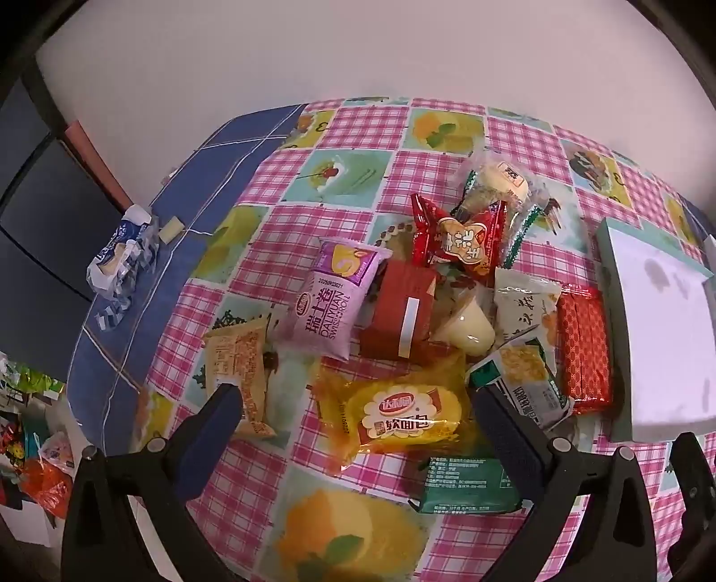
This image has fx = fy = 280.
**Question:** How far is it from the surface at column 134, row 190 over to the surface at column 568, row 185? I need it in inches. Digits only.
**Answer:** 53.8

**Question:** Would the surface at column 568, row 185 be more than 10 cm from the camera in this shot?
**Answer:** yep

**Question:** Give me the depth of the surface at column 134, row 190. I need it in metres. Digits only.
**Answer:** 0.794

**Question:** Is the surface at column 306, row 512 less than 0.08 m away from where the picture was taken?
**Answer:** nope

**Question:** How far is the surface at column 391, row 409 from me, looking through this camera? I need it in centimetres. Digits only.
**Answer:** 15.4

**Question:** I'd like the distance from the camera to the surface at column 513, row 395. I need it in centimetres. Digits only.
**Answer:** 14.9

